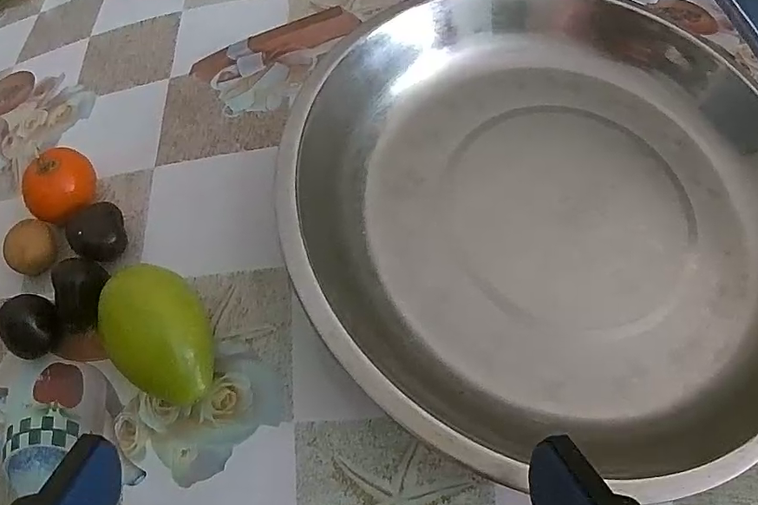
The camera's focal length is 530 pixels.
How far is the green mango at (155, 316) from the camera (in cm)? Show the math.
Real size ~ 4.5 cm
Edge pixels: (155, 265), (155, 396)
Apparent size = 396 - 265 = 131 px
Depth = focal length * real size / apparent size = 530 * 4.5 / 131 = 18.2 cm
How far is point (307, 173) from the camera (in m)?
0.190
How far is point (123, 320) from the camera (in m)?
0.172
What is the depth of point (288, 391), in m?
0.185
